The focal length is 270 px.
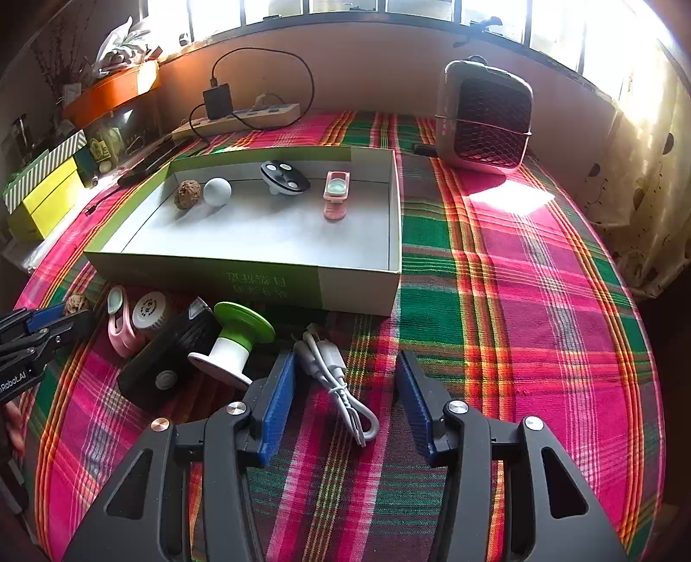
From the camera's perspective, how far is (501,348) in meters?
0.130

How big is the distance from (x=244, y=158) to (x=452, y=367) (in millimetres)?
247

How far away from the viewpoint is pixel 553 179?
0.969 ft

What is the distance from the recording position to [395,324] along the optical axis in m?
0.142

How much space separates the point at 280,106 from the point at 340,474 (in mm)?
520

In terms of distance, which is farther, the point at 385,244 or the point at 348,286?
the point at 385,244

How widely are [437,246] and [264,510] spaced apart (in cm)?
19.1

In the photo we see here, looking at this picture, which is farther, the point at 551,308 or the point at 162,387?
the point at 551,308

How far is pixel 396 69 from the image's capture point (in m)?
0.358

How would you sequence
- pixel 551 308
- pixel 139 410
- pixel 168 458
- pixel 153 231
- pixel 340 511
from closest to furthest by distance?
pixel 168 458 → pixel 340 511 → pixel 139 410 → pixel 551 308 → pixel 153 231

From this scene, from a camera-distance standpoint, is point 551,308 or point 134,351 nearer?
point 134,351

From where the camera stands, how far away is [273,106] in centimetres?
39.6

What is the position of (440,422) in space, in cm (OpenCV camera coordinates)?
(3.0, 4.0, 7.1)

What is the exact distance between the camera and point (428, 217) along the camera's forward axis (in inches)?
8.01

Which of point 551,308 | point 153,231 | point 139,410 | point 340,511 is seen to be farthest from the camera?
point 153,231

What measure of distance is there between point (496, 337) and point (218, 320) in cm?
15.0

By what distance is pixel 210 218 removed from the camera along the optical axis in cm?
20.4

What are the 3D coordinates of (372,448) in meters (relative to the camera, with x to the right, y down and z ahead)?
(0.013, 0.070, 0.102)

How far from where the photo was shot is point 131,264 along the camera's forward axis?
0.450 ft

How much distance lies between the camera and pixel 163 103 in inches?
16.61

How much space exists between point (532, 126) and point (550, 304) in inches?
18.29

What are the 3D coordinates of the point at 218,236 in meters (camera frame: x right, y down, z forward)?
(-0.098, -0.042, 0.189)

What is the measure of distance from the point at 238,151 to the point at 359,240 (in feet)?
0.509
